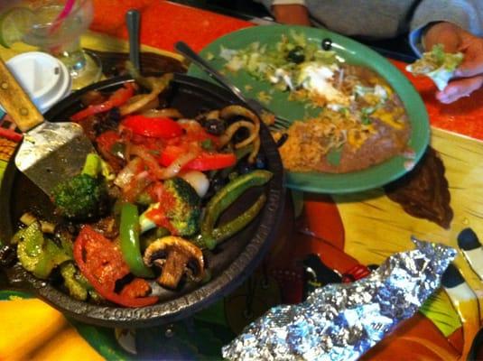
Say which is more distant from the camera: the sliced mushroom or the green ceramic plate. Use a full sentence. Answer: Of the sliced mushroom and the green ceramic plate, the one sitting further away is the green ceramic plate.
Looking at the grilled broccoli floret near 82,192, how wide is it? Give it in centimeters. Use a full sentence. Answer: The breadth of the grilled broccoli floret near 82,192 is about 4.3 centimetres.
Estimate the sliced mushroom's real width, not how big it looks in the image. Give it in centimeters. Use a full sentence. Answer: Edge to edge, the sliced mushroom spans 5.2 centimetres.
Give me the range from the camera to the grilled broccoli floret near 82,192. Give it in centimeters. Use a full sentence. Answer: The distance from the camera to the grilled broccoli floret near 82,192 is 62.8 centimetres.
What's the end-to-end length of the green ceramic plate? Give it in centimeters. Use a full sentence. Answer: Lengthwise, the green ceramic plate comes in at around 26.2 centimetres.
